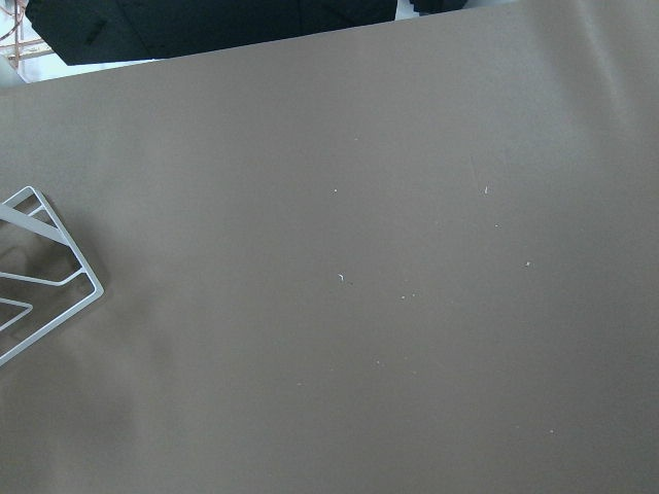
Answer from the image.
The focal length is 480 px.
Are the camera and the spot at x=589, y=305 more than 20 cm apart? Reply YES or NO. YES
depth of the spot at x=187, y=377
No need to be exact. Roughly 44 cm
How far into the scene is the spot at x=10, y=466, counting from the camera? No need to be exact. Roughly 42 cm
I want to know how far the spot at x=375, y=31 is from the camera. No need to be exact. Roughly 51 cm
Depth to the spot at x=338, y=156, please. No need to be exact. Roughly 48 cm
What's the distance to the spot at x=390, y=30 from the camera position? No need to be exact. Roughly 51 cm
Tell me the distance between the spot at x=390, y=30 and the spot at x=589, y=305. No need to be exact. Roughly 34 cm
Tell me the distance from the camera to the spot at x=159, y=94. No need to be exact. Roughly 50 cm
